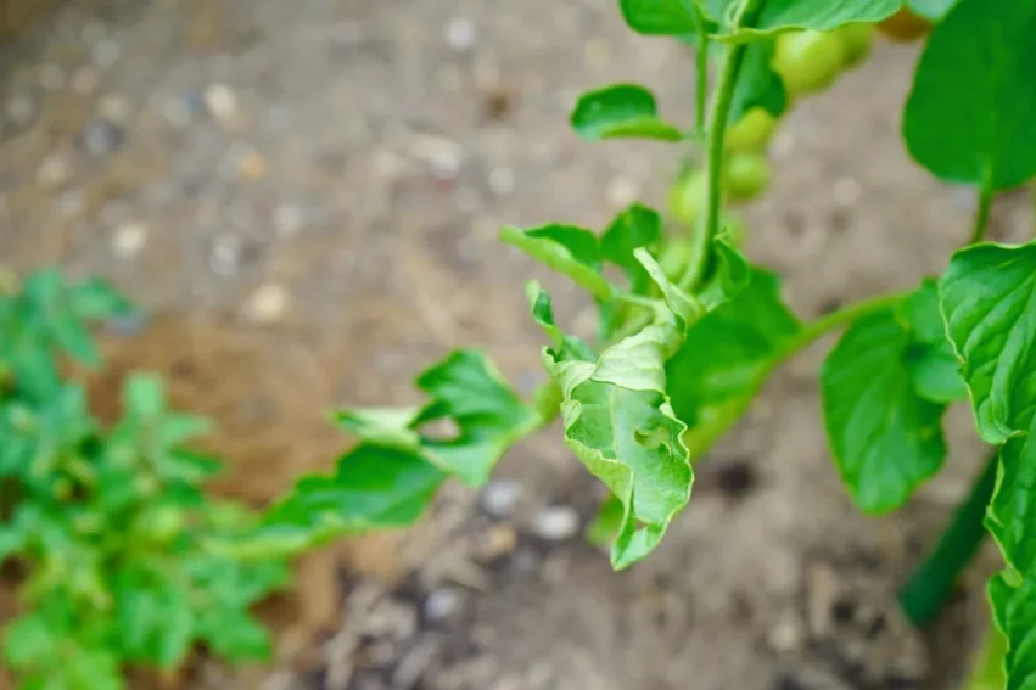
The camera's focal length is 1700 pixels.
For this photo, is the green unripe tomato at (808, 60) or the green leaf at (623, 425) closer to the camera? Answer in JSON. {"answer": "green leaf"}
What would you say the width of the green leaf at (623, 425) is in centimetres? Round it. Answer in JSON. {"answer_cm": 3}
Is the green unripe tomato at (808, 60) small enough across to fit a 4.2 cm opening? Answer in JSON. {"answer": true}
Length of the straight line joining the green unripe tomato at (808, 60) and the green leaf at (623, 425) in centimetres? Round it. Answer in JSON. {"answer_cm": 23}
